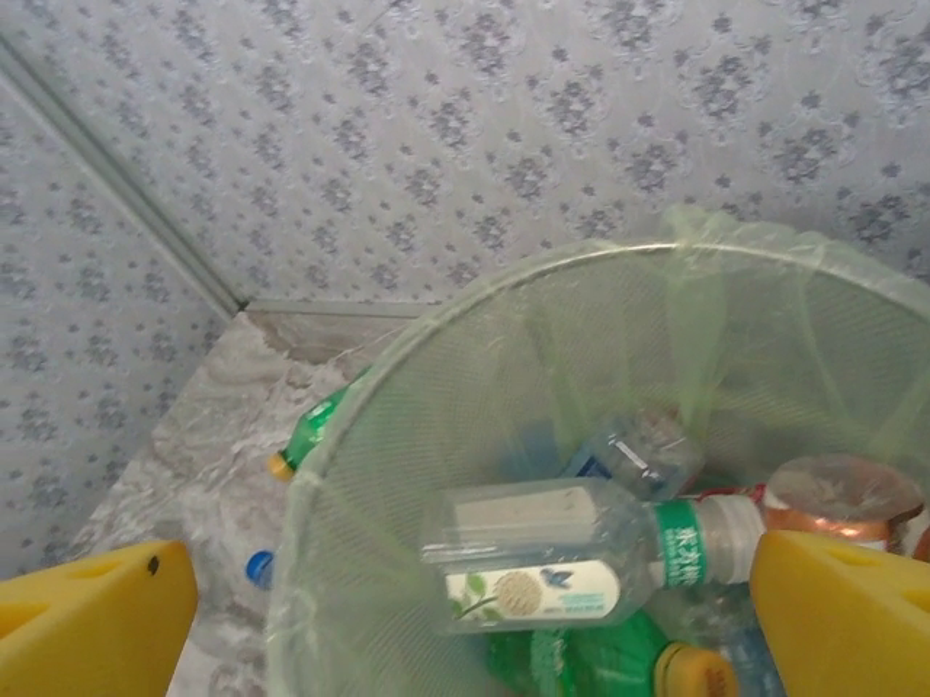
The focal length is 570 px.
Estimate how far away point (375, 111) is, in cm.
54.0
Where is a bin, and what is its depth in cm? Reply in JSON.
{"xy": [782, 341], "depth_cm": 24.8}
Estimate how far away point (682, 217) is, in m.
0.250
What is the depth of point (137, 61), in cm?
59.2
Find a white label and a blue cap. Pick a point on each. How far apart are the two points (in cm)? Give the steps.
White label: pixel (576, 588), depth ~ 25.6 cm
Blue cap: pixel (259, 565), depth ~ 51.5 cm
Offset in the image plane ~ 25.5 cm
Depth offset = 51.5 - 25.6 = 25.9 cm
Straight-line distance = sqrt(offset in the image plane**2 + depth offset**2) = sqrt(25.5**2 + 25.9**2) = 36.3 cm
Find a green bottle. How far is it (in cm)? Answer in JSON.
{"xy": [282, 461], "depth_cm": 58.3}
